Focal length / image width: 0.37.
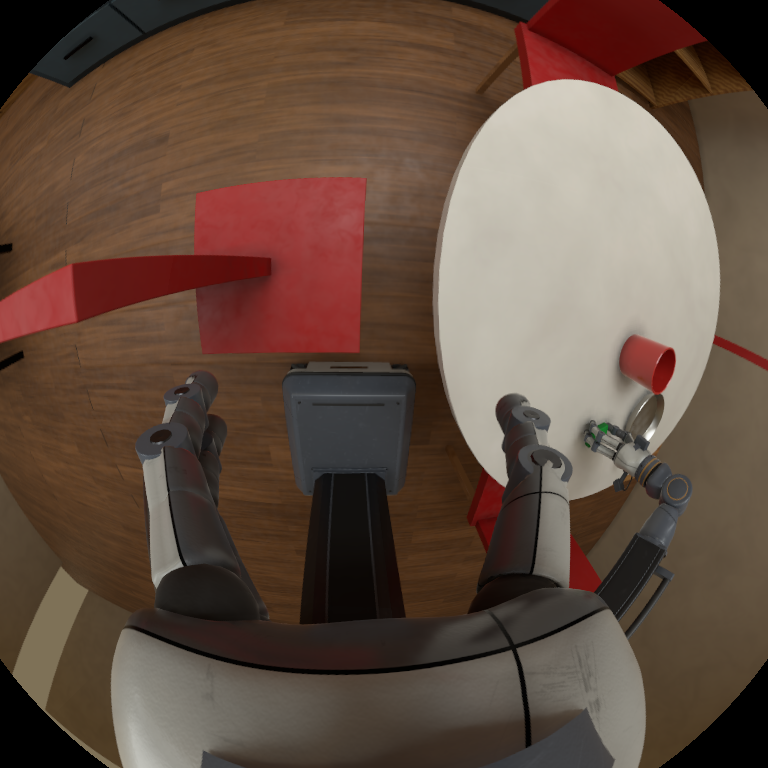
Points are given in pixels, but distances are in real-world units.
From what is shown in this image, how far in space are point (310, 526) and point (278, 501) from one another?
0.740 metres

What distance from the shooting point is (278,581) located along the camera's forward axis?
1826 millimetres

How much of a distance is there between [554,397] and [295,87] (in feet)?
4.627

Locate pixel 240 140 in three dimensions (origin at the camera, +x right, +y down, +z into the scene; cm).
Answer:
(-57.1, -96.8, 73.3)

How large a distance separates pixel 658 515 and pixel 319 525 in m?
0.865

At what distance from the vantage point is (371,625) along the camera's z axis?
30 mm

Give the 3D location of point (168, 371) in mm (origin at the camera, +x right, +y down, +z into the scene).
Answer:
(-1022, -59, 1081)

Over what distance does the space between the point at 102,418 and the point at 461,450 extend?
214.7 cm

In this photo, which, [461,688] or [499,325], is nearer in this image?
[461,688]

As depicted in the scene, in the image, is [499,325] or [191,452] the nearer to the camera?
[191,452]

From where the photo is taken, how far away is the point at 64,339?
89.9 cm

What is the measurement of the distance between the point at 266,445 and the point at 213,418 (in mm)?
1297

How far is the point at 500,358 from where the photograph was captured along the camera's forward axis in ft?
1.404

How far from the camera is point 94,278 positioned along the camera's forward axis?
11.2 centimetres

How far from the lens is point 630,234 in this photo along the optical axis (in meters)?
0.350

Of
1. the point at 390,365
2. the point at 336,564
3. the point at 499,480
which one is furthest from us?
the point at 390,365

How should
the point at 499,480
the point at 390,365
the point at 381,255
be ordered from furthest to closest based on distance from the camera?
the point at 390,365
the point at 381,255
the point at 499,480

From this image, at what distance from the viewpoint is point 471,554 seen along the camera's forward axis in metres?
1.861

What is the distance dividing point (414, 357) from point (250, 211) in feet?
2.776

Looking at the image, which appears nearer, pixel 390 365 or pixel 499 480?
pixel 499 480

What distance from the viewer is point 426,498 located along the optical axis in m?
1.525

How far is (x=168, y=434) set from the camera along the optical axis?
6.3 cm

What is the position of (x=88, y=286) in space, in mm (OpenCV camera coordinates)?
(-198, -65, 108)
